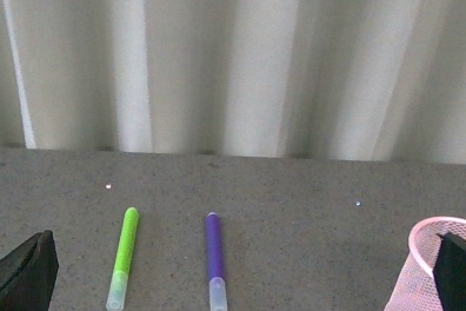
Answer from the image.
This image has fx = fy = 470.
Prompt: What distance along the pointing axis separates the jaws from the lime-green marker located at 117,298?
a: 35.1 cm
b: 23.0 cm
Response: b

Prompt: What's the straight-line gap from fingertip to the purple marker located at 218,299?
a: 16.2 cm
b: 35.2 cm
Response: b

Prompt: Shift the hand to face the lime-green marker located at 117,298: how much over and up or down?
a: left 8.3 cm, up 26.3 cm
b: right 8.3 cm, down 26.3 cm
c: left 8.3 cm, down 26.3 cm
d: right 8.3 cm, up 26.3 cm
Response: c

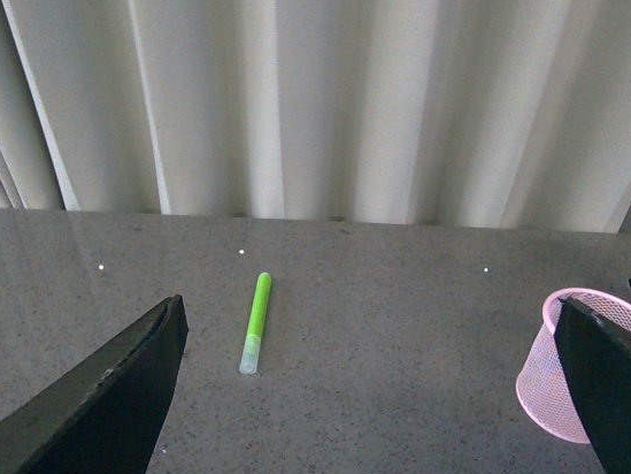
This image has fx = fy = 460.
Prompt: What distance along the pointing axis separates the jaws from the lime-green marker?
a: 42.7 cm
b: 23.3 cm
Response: b

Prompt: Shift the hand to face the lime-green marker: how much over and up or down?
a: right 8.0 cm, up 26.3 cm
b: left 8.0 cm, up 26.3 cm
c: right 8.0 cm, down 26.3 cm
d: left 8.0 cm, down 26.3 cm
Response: d

